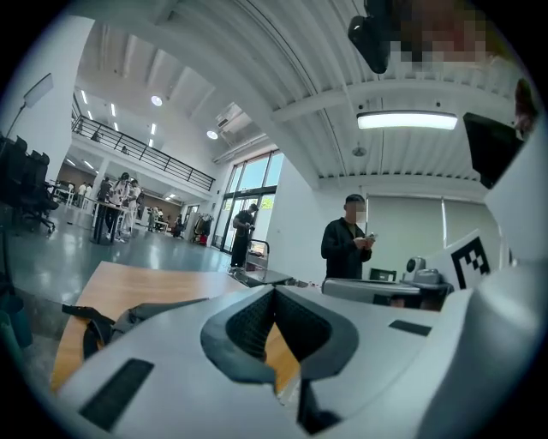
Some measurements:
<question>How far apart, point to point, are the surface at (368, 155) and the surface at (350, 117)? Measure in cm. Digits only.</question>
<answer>88</answer>
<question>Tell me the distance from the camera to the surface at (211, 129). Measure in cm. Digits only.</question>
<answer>501</answer>
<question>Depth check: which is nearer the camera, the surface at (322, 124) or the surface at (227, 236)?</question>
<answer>surface at (322, 124)</answer>
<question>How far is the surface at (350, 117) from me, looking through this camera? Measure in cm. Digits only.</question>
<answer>133</answer>
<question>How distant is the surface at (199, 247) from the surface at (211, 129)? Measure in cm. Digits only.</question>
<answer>547</answer>
